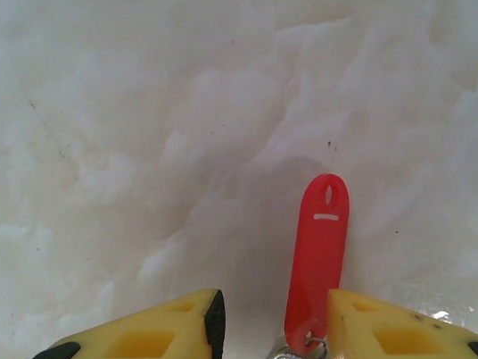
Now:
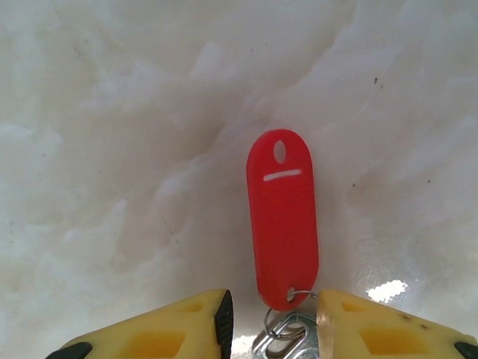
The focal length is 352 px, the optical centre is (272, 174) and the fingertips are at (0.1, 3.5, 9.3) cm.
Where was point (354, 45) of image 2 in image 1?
[304, 115]
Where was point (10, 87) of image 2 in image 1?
[7, 193]
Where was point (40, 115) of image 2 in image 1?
[33, 214]
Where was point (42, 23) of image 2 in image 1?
[31, 135]
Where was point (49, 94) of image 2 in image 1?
[40, 194]
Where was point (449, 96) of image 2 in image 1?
[401, 149]
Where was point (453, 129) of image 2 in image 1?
[411, 178]
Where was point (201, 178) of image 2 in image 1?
[180, 253]
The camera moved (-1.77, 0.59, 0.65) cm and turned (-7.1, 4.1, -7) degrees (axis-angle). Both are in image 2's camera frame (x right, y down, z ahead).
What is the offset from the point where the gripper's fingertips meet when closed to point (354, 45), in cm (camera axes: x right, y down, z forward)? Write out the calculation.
In image 1: (304, 115)
Lens distortion: small
Without the rotation = (304, 115) rotated by (7.1, -4.1, 7) degrees = (289, 72)
Parallax in x = 289 − 354 = -65 px
Pixels from centre = 289 − 272 = 17 px
Depth = (focal length × move right − pixels from centre × move ahead) / parallax = (352 × (-1.77) − 17 × 0.65) / (-65) = (-623.04 − 11.05) / (-65) = -634.09 / (-65) = 9.8 cm
Right of the camera = (x − centre x) × depth / focal length = (354 − 272) × 9.8 / 352 = 2.3 cm
Down from the camera = (y − centre y) × depth / focal length = (45 − 174) × 9.8 / 352 = -3.6 cm
From the fingertips = (right, down, depth) − fingertips = (2.3, -3.6, 9.8) − (0.1, 3.5, 9.3) = (2.2, -7.1, 0.5) cm
Between the fingers? no
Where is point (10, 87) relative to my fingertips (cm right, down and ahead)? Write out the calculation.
In image 1: (7, 193)
Lens distortion: small
Without the rotation = (7, 193) rotated by (7.1, -4.1, 7) degrees = (-34, 113)
Parallax in x = -34 − 10 = -44 px
Pixels from centre = -34 − 272 = -306 px
Depth = (focal length × move right − pixels from centre × move ahead) / parallax = (352 × (-1.77) − (-306) × 0.65) / (-44) = (-623.04 − (-198.9)) / (-44) = -424.14 / (-44) = 9.6 cm
Right of the camera = (x − centre x) × depth / focal length = (10 − 272) × 9.6 / 352 = -7.1 cm
Down from the camera = (y − centre y) × depth / focal length = (87 − 174) × 9.6 / 352 = -2.4 cm
From the fingertips = (right, down, depth) − fingertips = (-7.1, -2.4, 9.6) − (0.1, 3.5, 9.3) = (-7.2, -5.9, 0.3) cm
Between the fingers? no
